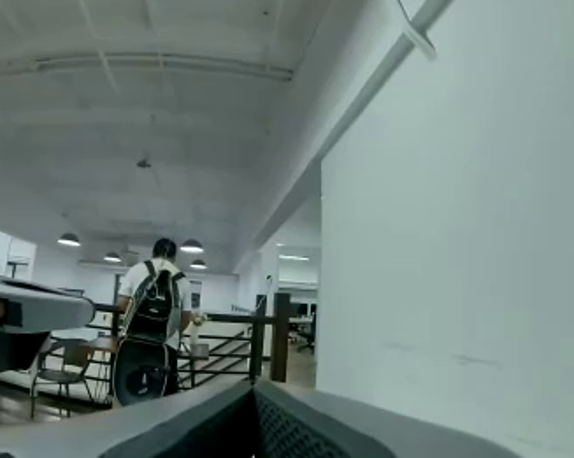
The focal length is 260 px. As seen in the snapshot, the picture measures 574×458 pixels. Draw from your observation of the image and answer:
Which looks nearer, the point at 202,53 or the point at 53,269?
the point at 202,53

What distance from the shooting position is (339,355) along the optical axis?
1.24m

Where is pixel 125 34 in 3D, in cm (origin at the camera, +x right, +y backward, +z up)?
(-151.9, -203.0, 198.0)

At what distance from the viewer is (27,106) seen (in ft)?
9.01

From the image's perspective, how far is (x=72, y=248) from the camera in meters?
5.47

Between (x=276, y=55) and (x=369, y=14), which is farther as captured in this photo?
(x=276, y=55)

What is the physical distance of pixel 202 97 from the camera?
322.2 centimetres

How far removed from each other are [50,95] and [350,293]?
176.85 inches

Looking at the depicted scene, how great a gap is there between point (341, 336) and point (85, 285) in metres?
6.69

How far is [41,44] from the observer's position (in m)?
1.82

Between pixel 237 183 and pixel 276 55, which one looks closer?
pixel 276 55

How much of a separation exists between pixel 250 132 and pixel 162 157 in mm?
1764

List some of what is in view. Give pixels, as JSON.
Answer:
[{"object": "backpack", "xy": [150, 316]}]

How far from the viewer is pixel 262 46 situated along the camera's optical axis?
234.5cm

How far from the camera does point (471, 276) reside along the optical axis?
63.0cm

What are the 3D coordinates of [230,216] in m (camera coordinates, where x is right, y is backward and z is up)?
(-1.306, -6.092, 0.298)

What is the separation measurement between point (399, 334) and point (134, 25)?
315.6cm

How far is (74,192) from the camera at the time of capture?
5.13 metres
